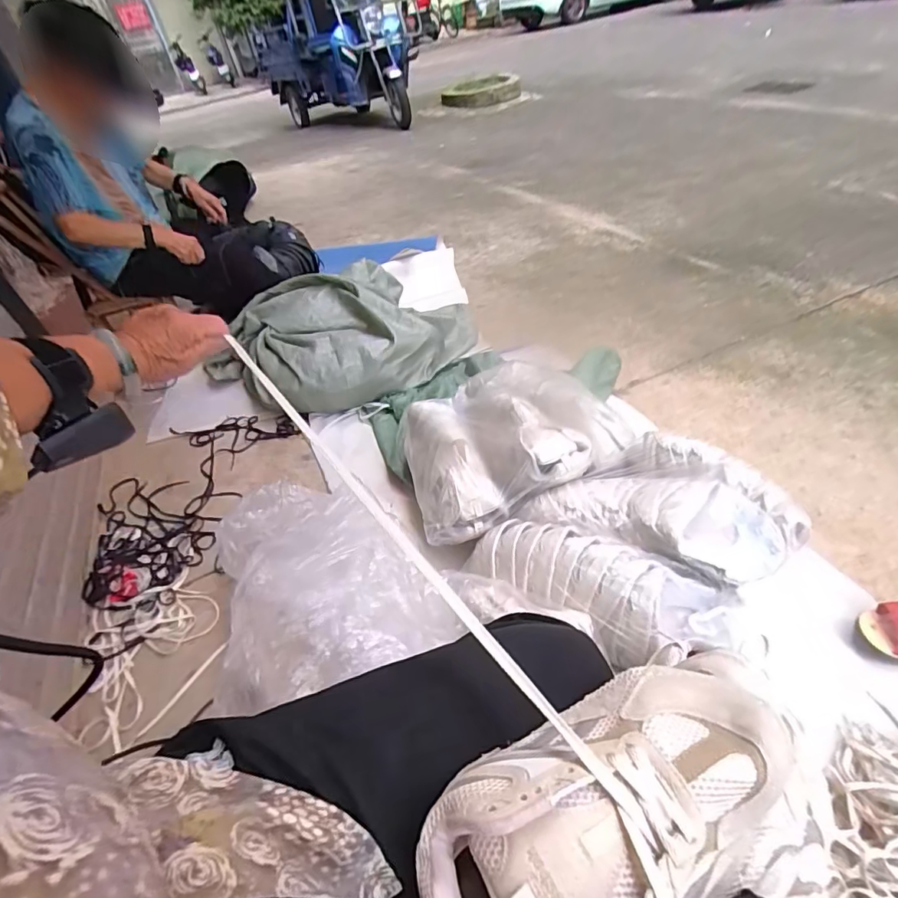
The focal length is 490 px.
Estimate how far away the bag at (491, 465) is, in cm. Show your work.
Endpoints: (412, 489), (602, 402)
True span ≈ 42.4 cm
Span in the image = √((602 − 412)² + (489 − 402)²) = 209 px
Distance from the camera = focal length × true span / span in the image = 490 × 42.4 / 209 = 99.4 cm
